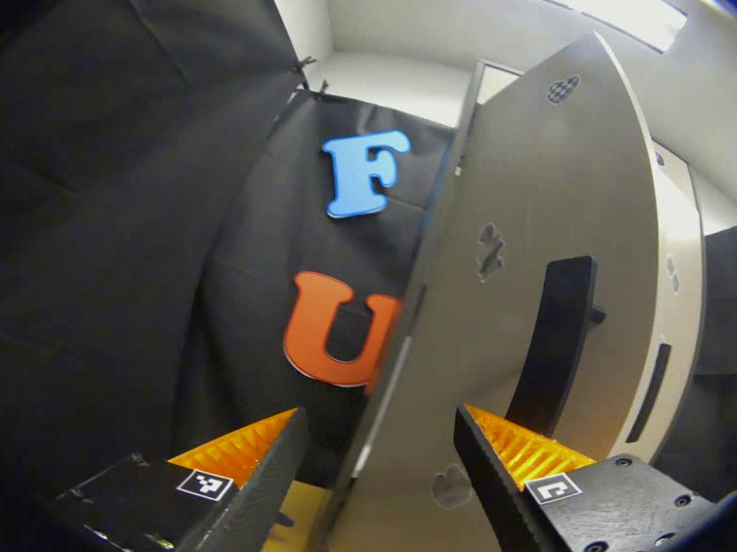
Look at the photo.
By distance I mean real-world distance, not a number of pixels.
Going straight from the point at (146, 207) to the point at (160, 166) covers 11.0 cm.
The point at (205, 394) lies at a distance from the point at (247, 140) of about 83.9 cm.
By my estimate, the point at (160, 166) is 55.3 cm from the camera.
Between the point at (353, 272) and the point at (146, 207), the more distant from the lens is the point at (353, 272).
